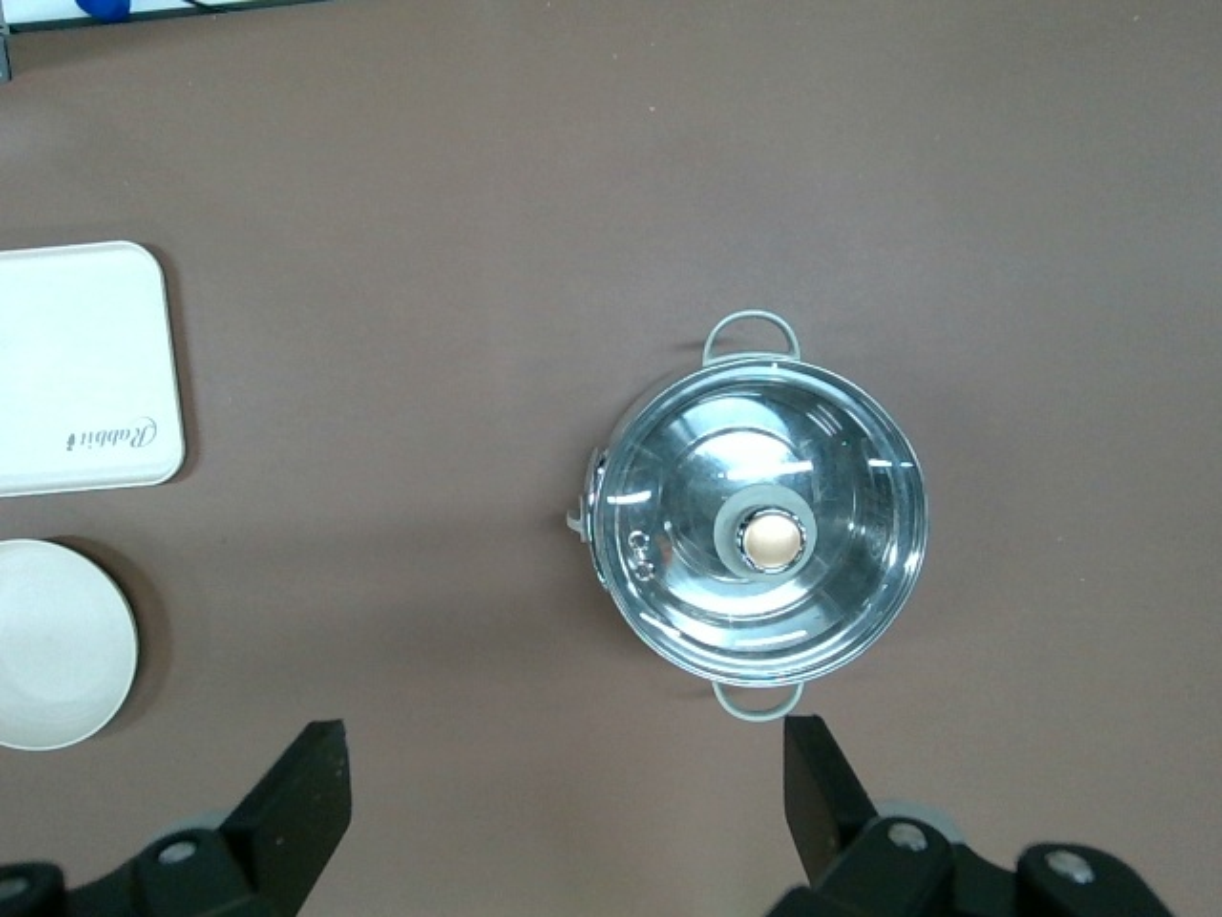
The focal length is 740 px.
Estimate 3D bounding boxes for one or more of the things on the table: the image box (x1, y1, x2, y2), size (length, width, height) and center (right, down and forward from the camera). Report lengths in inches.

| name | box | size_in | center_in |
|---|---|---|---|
| silver pot with lid | [569, 309, 928, 722] | [11.6, 9.5, 7.1] | [4.8, 2.5, 22.7] |

